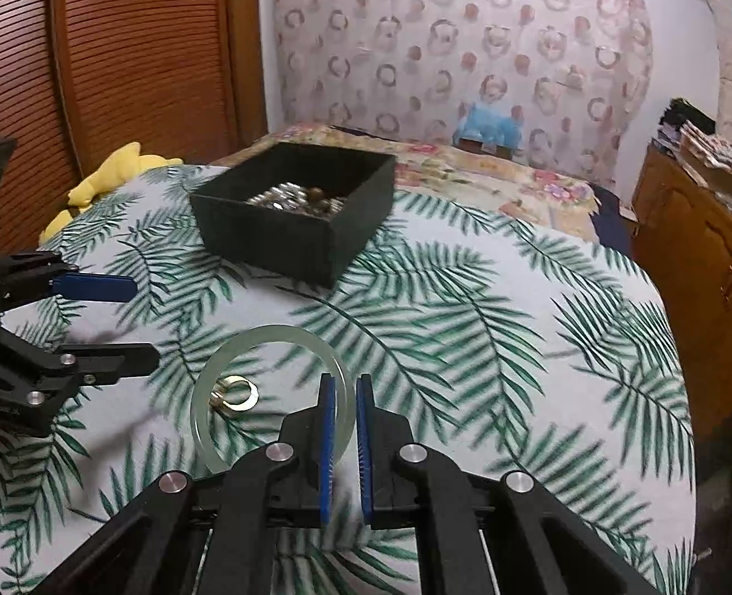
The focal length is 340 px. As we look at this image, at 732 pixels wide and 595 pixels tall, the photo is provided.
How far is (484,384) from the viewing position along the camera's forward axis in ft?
0.60

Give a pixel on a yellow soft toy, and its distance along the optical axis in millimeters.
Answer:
(113, 177), 577 millimeters

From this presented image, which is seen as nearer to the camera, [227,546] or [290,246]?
[227,546]

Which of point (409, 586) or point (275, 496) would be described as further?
point (409, 586)

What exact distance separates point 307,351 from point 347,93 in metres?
2.18

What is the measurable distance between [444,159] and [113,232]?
46.70 inches

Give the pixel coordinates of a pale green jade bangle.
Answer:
(257, 340)

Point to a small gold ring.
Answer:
[235, 392]

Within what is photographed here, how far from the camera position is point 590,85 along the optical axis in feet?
4.31

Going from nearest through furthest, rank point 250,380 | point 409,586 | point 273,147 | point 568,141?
point 409,586 < point 250,380 < point 273,147 < point 568,141

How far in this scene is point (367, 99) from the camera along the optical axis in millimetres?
1904

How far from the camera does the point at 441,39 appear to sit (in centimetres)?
151.5

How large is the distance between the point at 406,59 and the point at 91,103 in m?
1.68

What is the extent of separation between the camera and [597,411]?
0.536 feet

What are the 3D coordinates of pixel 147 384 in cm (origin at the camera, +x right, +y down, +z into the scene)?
(-13.3, 5.3, 17.3)

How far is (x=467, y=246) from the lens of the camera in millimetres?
280

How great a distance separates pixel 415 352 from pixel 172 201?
336mm

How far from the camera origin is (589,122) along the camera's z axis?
56.79 inches

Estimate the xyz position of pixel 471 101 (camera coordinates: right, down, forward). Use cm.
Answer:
(63.6, -114.5, 170.7)

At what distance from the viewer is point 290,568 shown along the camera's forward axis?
4.31 inches
